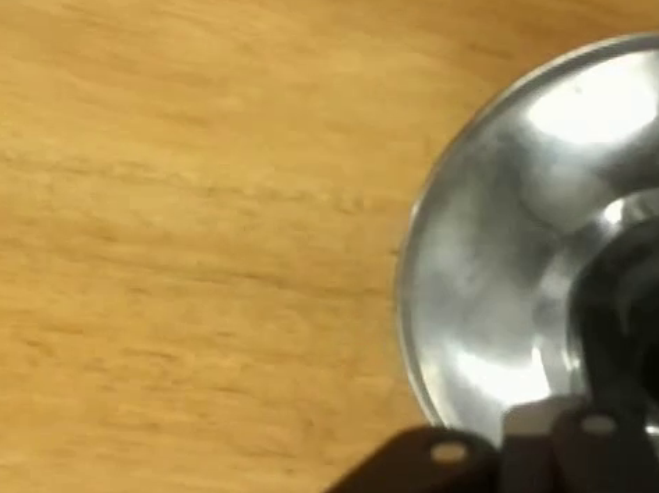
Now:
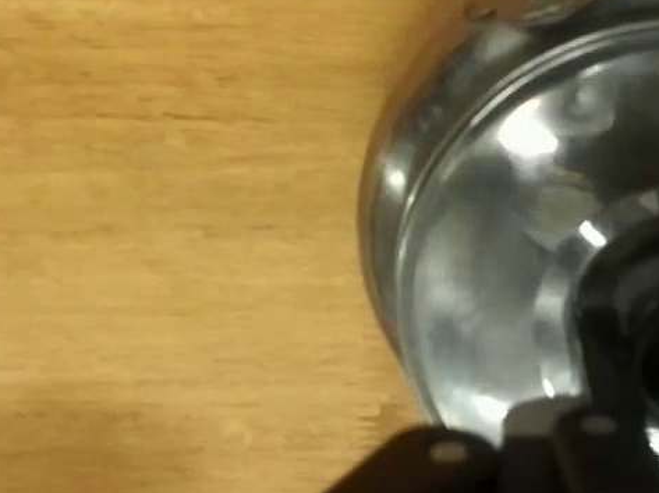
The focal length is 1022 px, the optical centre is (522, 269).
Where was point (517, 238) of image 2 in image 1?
moved
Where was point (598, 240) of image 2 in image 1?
moved
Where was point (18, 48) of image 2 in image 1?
hidden
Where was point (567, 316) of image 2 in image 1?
moved
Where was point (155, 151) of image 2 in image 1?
out of view
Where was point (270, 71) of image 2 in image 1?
out of view
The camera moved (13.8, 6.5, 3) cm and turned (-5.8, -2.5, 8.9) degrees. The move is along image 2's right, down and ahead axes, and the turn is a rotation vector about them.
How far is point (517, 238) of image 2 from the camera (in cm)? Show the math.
Same point in image 1: it moved, so can't triangulate
Depth ~ 17.1 cm
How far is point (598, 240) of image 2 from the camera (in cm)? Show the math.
Same point in image 1: it moved, so can't triangulate
Depth ~ 16.9 cm
